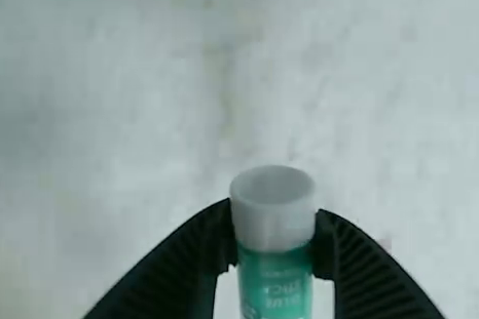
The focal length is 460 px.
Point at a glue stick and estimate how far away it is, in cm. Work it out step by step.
Position in the image: (271, 197)
Edges: (240, 287), (311, 282)
Span in the image = √((311 - 240)² + (287 - 282)²) = 71 px
Actual span ≈ 2.0 cm
Depth = focal length · actual span / span in the image = 460 · 2.0 / 71 = 13.0 cm
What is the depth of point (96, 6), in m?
0.194
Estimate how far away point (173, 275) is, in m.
0.106
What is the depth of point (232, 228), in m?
0.135
